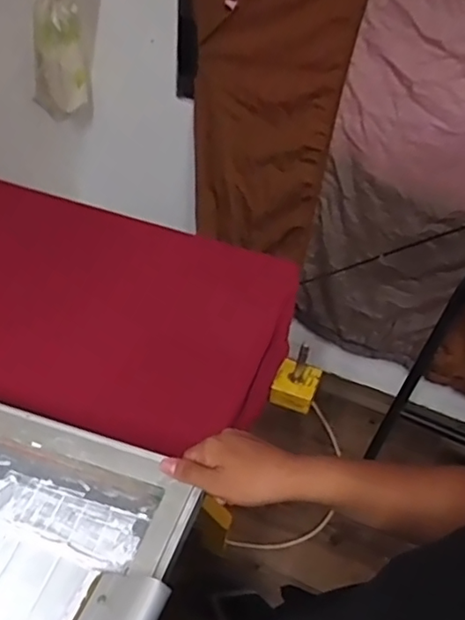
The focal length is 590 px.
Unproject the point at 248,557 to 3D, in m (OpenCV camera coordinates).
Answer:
(0.042, 0.664, 1.495)

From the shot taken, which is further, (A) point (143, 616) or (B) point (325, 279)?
(B) point (325, 279)

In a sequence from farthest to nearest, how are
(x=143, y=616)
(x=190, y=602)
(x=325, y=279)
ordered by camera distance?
(x=325, y=279), (x=190, y=602), (x=143, y=616)

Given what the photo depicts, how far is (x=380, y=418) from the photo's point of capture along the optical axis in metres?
1.796

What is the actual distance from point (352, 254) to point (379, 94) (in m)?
0.372

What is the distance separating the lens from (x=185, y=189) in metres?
1.560

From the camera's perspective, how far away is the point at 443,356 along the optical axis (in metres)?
1.608

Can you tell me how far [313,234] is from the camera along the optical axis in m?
1.503

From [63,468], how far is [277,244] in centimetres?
102.9

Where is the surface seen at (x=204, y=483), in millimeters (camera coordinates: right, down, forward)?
(-29, 177, 572)

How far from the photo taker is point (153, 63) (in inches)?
53.59

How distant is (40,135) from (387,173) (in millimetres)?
822

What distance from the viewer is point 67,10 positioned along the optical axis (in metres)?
1.308

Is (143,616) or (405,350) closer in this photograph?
(143,616)

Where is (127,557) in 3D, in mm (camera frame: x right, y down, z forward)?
(-108, 255, 560)

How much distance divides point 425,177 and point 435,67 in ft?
0.665

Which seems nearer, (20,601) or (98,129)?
(20,601)

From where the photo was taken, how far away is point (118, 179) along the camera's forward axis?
1.574 metres

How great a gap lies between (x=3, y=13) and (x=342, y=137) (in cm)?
75.3

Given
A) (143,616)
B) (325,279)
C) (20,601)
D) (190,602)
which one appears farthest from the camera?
(325,279)

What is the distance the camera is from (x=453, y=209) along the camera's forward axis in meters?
1.323

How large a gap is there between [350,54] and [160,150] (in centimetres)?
49.9

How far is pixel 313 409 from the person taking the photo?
173.8cm
